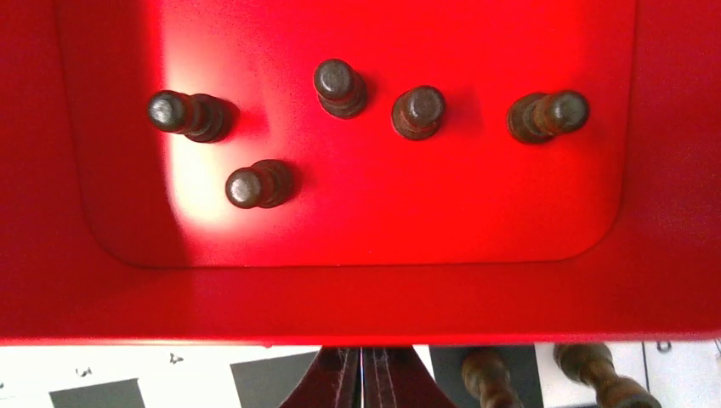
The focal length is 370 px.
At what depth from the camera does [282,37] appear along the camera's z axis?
11.6cm

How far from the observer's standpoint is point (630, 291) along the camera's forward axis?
3.61 inches

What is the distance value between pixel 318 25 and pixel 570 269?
109 millimetres

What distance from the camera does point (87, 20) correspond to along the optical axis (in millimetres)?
118

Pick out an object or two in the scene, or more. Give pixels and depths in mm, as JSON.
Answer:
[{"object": "red tray", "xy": [340, 315], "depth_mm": 88}]

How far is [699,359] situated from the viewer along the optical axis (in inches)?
4.97

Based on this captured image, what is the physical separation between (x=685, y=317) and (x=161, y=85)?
0.16 meters

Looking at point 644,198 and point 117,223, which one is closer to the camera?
point 644,198

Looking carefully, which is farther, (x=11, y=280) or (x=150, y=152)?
(x=150, y=152)

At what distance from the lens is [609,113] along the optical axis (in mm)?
114

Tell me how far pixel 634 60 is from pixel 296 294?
0.12 m

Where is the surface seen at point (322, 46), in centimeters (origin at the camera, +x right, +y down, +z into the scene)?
(-1.3, -5.1, 11.6)

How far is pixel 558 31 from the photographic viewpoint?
0.11 metres

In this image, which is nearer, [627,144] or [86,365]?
[627,144]

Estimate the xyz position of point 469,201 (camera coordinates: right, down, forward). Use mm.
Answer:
(35, -2, 120)

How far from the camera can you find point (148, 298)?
10.4 cm

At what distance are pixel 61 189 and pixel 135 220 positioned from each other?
2.4 centimetres

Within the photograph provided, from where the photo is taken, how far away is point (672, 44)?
98mm
